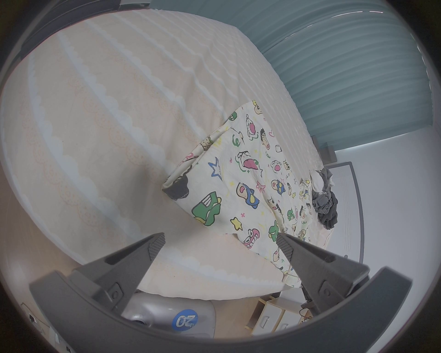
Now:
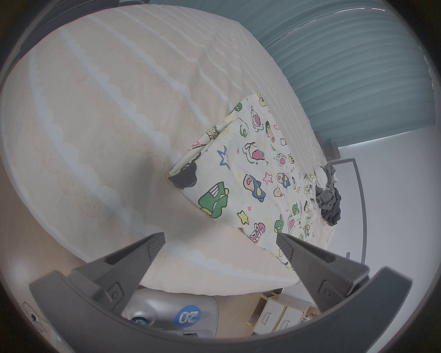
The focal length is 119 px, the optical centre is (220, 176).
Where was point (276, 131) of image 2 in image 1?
[271, 138]
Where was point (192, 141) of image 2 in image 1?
[186, 152]
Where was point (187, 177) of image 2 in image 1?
[180, 189]
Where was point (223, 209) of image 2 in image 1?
[216, 216]
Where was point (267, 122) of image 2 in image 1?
[262, 130]
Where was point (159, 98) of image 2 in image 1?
[155, 111]
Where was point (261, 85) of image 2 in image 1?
[257, 92]
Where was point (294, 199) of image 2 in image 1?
[289, 204]
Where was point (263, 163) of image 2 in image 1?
[256, 171]
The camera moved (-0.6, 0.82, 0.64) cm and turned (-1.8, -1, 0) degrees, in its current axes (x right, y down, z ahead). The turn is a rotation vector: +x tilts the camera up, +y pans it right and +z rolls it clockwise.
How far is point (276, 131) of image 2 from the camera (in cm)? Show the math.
In image 1: (271, 138)
Lens distortion: too large to triangulate
Estimated depth: about 30.6 cm
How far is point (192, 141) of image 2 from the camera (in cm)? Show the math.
In image 1: (186, 152)
Lens distortion: small
Without the rotation = (186, 152) rotated by (1.8, 1, 0) degrees = (188, 148)
Disparity in y = 148 - 141 = 7 px, too small to triangulate
Estimated depth: about 14.4 cm
